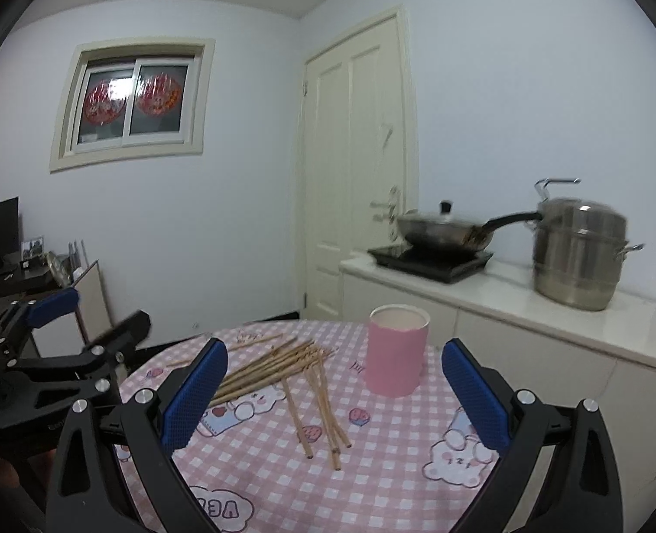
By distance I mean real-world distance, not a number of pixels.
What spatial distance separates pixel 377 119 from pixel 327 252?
2.636 feet

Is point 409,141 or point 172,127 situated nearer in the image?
point 409,141

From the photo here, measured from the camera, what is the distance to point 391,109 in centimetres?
103.8

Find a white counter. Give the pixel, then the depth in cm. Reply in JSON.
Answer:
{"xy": [529, 302], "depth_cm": 44.7}

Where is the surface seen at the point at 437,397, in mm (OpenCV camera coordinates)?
(144, 173, 304)

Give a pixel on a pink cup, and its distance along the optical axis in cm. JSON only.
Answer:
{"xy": [397, 356], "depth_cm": 29.9}

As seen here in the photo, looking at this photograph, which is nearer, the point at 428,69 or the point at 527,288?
the point at 527,288

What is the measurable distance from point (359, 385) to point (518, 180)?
81.1 cm

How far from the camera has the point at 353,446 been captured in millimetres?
239

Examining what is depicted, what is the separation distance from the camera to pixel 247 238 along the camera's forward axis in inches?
63.84

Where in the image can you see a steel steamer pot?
[577,259]

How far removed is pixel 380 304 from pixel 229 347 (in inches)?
15.17

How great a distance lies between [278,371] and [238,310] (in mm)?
1409

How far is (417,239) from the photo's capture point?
2.235 ft

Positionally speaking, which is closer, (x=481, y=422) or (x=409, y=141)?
(x=481, y=422)

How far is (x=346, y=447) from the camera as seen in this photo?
0.780 ft

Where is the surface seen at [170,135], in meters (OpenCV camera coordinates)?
(-0.928, -0.764, 1.243)

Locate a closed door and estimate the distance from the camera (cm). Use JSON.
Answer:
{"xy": [356, 177], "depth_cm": 129.5}

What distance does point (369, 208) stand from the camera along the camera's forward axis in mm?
1264

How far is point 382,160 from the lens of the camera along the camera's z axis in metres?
1.148

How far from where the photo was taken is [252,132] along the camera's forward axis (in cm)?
148.2
